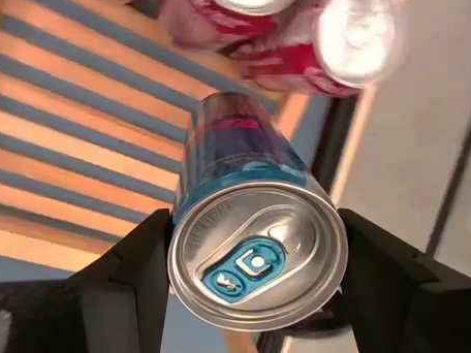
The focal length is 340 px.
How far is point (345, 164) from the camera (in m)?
0.329
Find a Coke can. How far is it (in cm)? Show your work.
Pixel: (330, 52)
Opposite edges: (295, 8), (362, 87)
Size in the image = sqrt((362 - 295)^2 + (87 - 8)^2) = 104 px
Physical size ≈ 5.3 cm
Distance = focal length * physical size / size in the image = 340 * 5.3 / 104 = 17.3 cm
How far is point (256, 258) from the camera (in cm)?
9.3
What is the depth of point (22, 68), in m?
0.237
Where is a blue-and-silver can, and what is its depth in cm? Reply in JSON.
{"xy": [258, 251], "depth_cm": 9.2}
